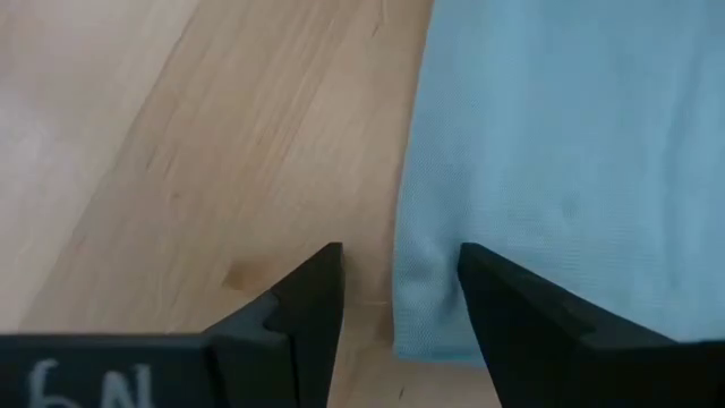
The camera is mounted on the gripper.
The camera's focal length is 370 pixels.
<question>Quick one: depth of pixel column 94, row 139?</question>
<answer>10.0 centimetres</answer>
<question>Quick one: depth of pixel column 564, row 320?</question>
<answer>6.3 centimetres</answer>
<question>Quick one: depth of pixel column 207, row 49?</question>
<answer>10.5 centimetres</answer>
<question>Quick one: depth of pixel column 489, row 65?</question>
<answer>11.1 centimetres</answer>
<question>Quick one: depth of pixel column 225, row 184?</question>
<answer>10.1 centimetres</answer>
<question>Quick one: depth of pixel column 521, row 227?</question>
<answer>10.7 centimetres</answer>
